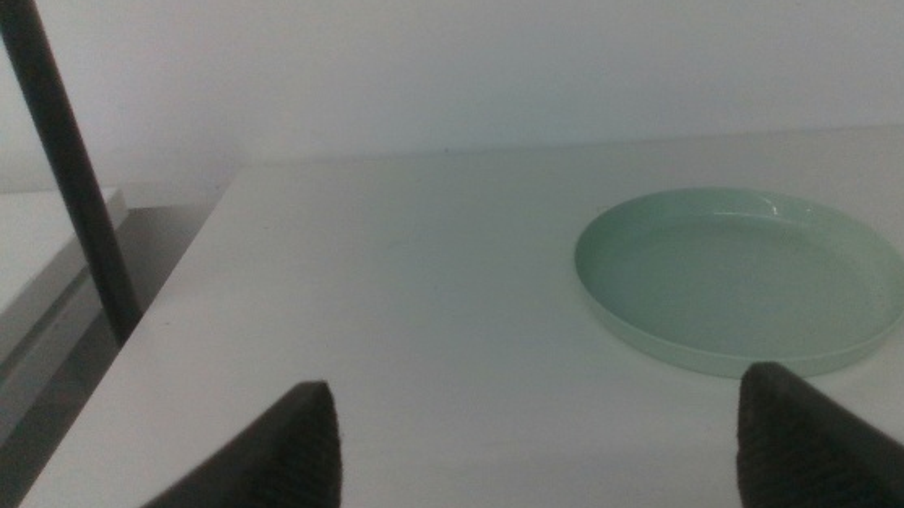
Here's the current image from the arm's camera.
Question: How far apart are the fingertips and the dark pole near 67,138?
Answer: Right now, the dark pole near 67,138 is 352 millimeters from the gripper tips.

Question: how much do we shift the wrist sideways to center the fingers on the mint green bowl near 745,276
Answer: Measured left/right from the fingertips, the mint green bowl near 745,276 sits 130 millimeters right.

